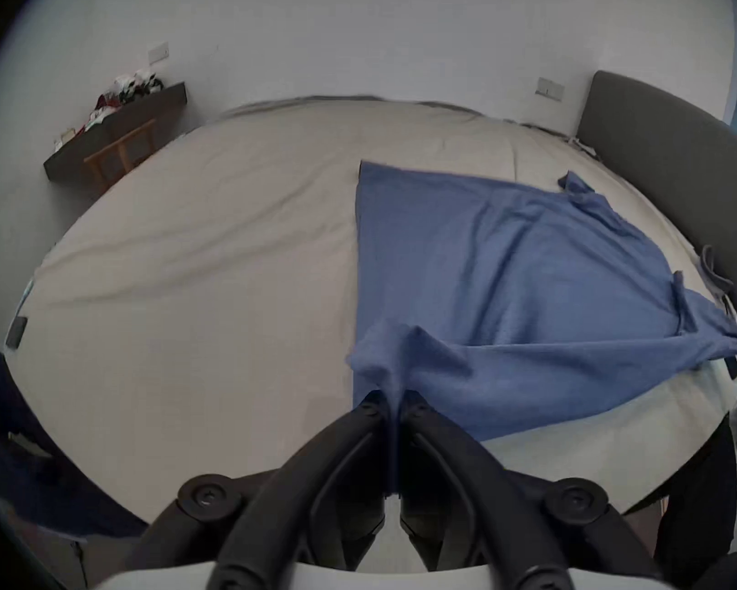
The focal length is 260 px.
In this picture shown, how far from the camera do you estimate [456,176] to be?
433 millimetres

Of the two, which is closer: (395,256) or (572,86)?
(395,256)

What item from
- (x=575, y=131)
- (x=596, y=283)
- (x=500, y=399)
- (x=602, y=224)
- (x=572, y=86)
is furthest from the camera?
(x=575, y=131)

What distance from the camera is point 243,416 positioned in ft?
0.587

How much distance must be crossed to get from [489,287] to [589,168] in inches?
36.04

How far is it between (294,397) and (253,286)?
0.130m

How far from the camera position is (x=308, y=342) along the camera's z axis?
0.223 meters

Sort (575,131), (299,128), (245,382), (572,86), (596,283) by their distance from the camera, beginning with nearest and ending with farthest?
(245,382), (596,283), (299,128), (572,86), (575,131)

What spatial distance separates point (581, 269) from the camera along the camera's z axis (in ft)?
0.940

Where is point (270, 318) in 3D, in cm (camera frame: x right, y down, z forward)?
(-9.4, 2.3, 23.8)

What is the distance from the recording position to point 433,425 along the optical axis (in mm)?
80

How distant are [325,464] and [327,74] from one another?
4.684ft

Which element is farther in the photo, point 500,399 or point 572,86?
point 572,86

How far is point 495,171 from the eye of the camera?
48.6 cm

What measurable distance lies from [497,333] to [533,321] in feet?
0.173

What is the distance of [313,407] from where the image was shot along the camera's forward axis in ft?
0.616

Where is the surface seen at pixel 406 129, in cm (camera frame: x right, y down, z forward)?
(10.2, -48.3, 65.0)

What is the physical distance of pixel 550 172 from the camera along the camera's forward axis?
1.770 ft

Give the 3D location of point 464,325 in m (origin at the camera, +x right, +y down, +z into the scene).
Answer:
(0.088, 0.029, 0.227)

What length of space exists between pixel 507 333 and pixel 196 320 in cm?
31.0

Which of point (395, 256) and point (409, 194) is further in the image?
point (409, 194)

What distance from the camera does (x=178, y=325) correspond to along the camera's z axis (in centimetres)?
22.8

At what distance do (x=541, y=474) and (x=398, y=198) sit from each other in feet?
1.257
